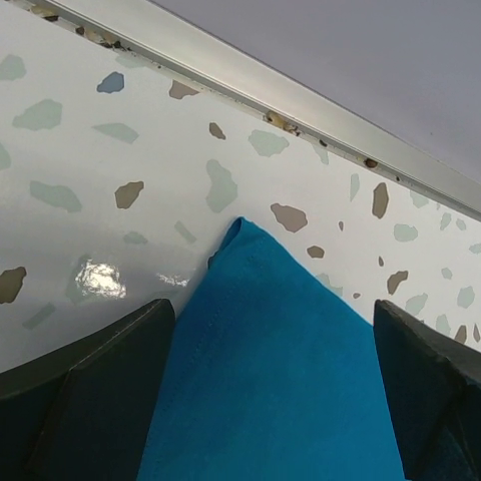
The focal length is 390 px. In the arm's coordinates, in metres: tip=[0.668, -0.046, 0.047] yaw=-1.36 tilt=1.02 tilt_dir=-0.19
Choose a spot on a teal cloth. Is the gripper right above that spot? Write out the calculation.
Teal cloth: pixel (272, 391)
Where the gripper would land: (241, 302)
Error right in the picture ≈ 0.017 m
Error up in the picture ≈ -0.041 m
Picture right, in the arm's axes = (cos(yaw), sin(yaw)) = (cos(-1.36), sin(-1.36)) = (0.209, -0.978)
Picture up, in the arm's axes = (-sin(yaw), cos(yaw)) = (0.978, 0.209)
Move = error right · picture right + error up · picture up = 0.017 · (0.209, -0.978) + (-0.041) · (0.978, 0.209) = (-0.037, -0.025) m
Goal = tip + move = (0.668, -0.046) + (-0.037, -0.025) = (0.631, -0.071) m
Length of the move = √((-0.037)² + (-0.025)²) = 0.045 m
Lined up (within 0.02 m)? 0.045 ≥ 0.02, so no
